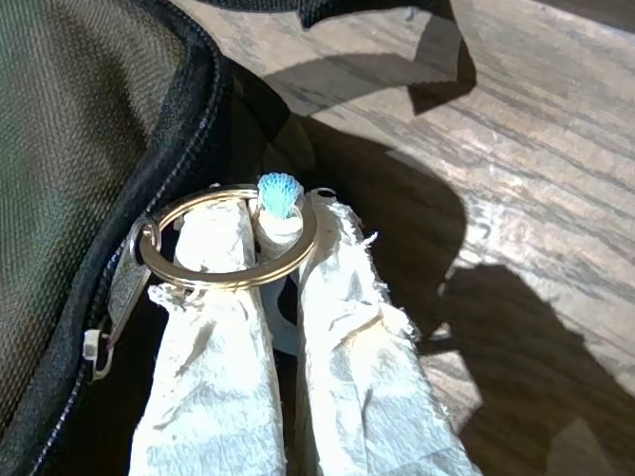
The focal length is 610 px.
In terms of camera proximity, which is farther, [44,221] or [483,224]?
[483,224]

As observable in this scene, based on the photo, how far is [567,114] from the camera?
25.8 cm

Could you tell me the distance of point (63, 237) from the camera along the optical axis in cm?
12.7

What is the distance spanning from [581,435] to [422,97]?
151 mm

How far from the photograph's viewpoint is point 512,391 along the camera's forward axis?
258mm

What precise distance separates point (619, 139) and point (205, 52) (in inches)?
7.02

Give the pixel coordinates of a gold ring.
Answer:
[228,277]

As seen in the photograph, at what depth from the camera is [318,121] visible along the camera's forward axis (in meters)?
0.293

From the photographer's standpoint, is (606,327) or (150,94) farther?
(606,327)

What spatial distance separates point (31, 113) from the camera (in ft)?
0.450

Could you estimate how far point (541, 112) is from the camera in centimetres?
26.3

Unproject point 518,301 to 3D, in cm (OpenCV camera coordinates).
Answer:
(7.9, 2.6, 26.1)

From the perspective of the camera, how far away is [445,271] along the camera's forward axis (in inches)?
10.63

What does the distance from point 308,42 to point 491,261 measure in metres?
0.132

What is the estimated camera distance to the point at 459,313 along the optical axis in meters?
0.267

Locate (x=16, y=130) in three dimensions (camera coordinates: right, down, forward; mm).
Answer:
(-73, -26, 138)

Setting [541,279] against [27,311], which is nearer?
[27,311]

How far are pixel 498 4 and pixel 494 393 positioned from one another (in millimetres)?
159
